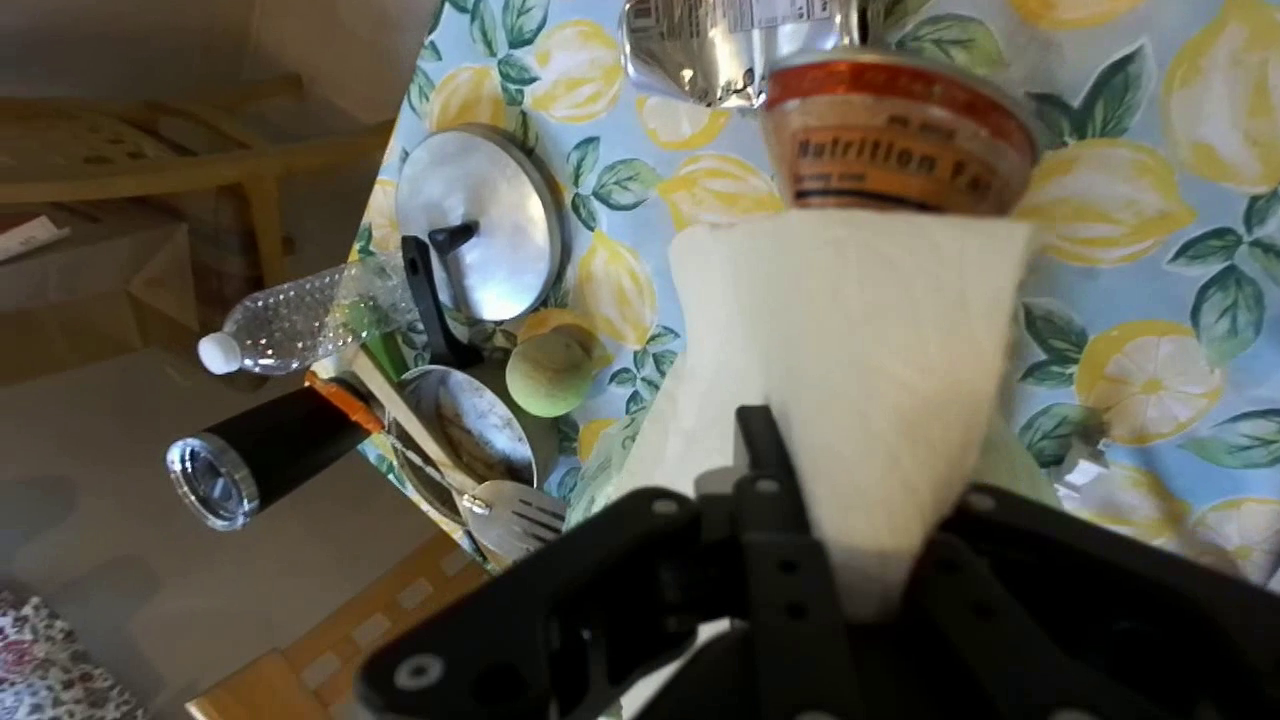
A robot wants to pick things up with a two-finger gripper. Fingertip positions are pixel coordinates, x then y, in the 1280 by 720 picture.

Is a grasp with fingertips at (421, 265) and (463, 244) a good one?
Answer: No

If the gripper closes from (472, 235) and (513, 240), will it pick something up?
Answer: No

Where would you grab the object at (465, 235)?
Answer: [[448, 216], [474, 248]]

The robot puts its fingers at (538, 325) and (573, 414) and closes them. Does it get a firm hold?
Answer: Yes

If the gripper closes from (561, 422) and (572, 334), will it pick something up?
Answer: Yes

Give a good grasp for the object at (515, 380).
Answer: [[522, 326], [585, 415]]

